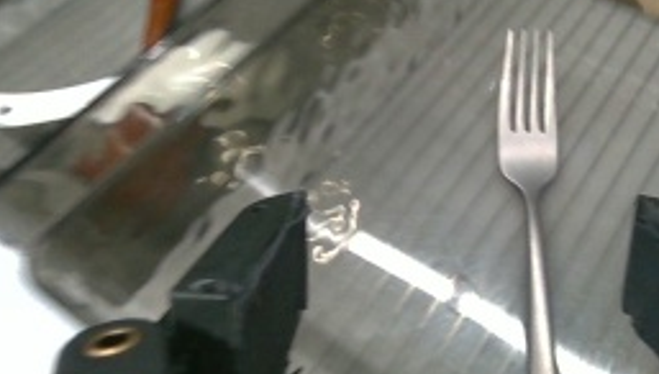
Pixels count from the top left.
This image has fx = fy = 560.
Question: Please report the distance between the lens and the metal fork at x=529, y=152.
Answer: 21.3 centimeters

Question: How far off is point x=396, y=154 from the metal fork at x=529, y=152?
Answer: 5.3 centimeters

Question: In this picture, how far from the camera is point x=537, y=83?
Answer: 23.1 centimeters

Question: From the camera's point of view, which is nearer: point x=396, y=154 or point x=516, y=339?
Answer: point x=516, y=339

Question: Determine the distance from point x=557, y=311 to point x=21, y=11.
Answer: 28.5 centimeters

